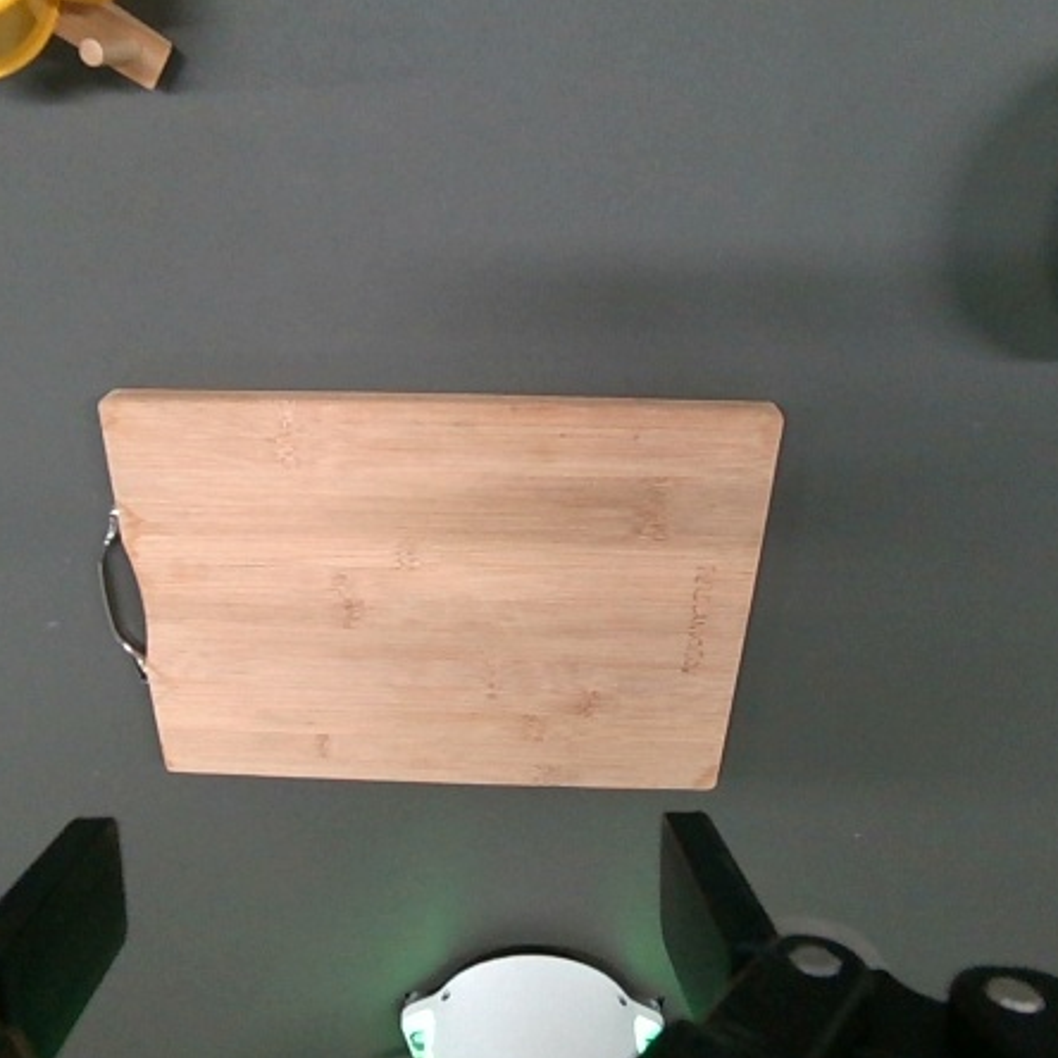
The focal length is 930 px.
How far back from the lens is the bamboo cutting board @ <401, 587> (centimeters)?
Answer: 49
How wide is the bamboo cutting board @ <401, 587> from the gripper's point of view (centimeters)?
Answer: 32
